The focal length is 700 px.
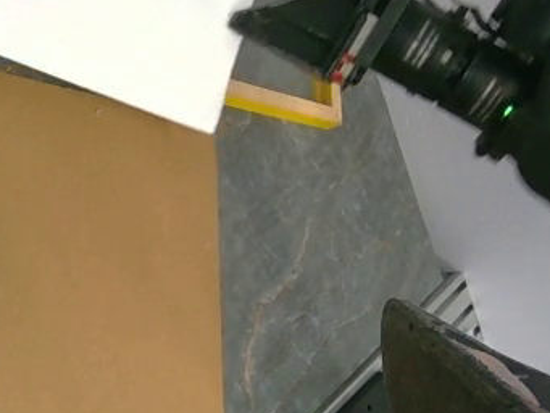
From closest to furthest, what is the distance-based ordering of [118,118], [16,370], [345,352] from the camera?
1. [16,370]
2. [118,118]
3. [345,352]

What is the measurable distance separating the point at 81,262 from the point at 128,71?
0.452 ft

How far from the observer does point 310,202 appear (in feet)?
2.182

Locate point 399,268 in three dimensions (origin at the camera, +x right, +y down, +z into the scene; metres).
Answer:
(0.130, 0.067, 0.768)

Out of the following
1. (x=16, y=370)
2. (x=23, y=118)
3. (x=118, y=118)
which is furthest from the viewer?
(x=118, y=118)

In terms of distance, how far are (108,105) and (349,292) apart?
0.316m

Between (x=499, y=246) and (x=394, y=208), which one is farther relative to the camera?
(x=499, y=246)

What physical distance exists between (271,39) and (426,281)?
403mm

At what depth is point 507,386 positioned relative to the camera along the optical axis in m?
0.100

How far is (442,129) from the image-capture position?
2.627ft

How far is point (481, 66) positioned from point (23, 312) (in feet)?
1.106

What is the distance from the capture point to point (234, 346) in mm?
562

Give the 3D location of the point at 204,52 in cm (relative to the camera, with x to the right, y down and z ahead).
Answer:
(-5.4, -11.3, 51.3)

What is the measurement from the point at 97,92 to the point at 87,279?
134mm

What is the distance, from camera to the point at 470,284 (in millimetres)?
867

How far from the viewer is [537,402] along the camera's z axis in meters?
0.094

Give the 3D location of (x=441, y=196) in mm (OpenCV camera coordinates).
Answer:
(186, -11, 831)

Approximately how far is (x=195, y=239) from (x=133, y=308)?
0.083 m

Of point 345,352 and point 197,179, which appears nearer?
point 197,179

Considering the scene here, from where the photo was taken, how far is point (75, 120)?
47.0 centimetres

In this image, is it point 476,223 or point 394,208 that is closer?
point 394,208

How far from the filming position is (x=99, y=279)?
467 mm

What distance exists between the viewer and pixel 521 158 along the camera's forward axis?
472 mm
